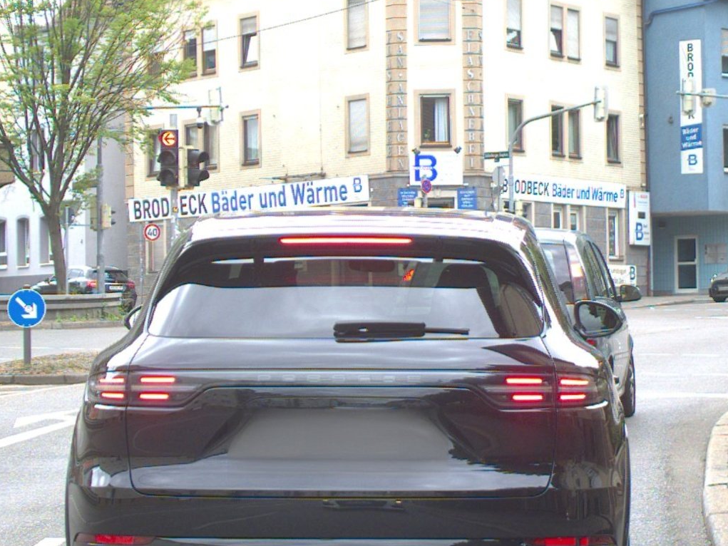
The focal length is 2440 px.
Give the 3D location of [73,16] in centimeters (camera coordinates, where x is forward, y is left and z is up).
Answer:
(5895, 702, 613)

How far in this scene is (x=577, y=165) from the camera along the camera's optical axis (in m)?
78.0

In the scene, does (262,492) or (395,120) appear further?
(395,120)

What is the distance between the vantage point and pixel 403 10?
74.5m

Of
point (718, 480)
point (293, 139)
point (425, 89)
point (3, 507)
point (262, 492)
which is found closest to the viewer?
point (262, 492)

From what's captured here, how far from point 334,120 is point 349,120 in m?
0.81

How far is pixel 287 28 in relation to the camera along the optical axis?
79528mm

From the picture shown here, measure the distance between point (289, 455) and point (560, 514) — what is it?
88cm

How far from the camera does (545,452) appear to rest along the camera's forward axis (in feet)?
25.6

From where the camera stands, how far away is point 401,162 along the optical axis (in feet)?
244

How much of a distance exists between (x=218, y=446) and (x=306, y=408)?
365 millimetres

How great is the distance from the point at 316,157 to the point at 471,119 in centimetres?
635

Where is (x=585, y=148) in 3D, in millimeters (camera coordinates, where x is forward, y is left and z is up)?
(78673, -7115, 3972)

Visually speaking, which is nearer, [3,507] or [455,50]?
[3,507]

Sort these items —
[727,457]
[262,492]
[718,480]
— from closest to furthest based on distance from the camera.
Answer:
[262,492]
[718,480]
[727,457]

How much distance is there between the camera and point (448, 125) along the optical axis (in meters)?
79.3

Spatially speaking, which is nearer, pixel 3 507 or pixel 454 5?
pixel 3 507

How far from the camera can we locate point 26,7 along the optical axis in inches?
2163

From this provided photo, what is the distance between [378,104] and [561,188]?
21.2ft

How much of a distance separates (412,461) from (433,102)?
218 feet

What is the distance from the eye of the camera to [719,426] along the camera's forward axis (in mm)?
19531

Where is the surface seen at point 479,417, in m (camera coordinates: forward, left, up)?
(7.99, -0.38, -0.47)

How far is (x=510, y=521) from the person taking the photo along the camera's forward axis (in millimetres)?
7800
